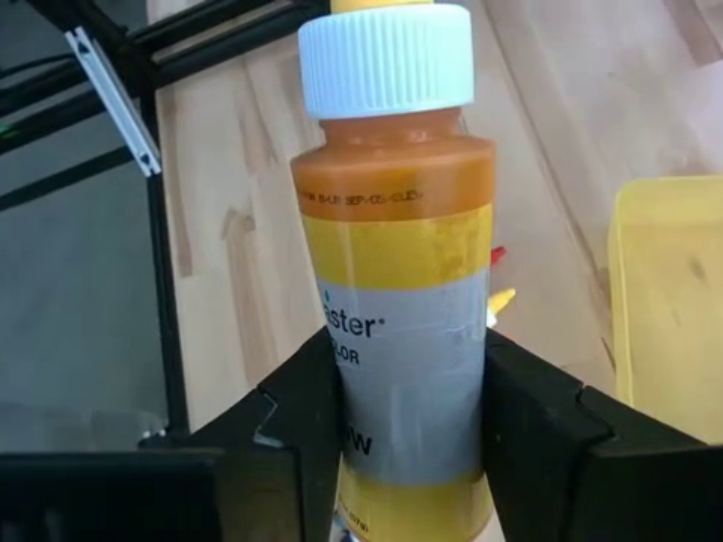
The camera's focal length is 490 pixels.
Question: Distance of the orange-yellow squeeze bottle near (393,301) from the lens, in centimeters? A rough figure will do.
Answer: About 7 centimeters from the camera.

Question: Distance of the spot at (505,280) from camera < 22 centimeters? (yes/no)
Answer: no

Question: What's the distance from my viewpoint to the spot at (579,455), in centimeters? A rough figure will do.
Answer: Somewhere near 6 centimeters.

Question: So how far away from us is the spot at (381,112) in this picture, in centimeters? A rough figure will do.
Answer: Around 7 centimeters.

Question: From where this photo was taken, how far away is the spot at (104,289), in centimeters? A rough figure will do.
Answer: The camera is 155 centimeters from the spot at (104,289).

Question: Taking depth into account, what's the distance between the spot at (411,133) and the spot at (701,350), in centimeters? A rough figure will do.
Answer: approx 38 centimeters

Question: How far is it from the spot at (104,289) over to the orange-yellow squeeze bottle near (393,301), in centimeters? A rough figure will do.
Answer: Around 169 centimeters, point to point.

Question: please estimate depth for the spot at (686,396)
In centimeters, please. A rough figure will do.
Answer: Roughly 35 centimeters.

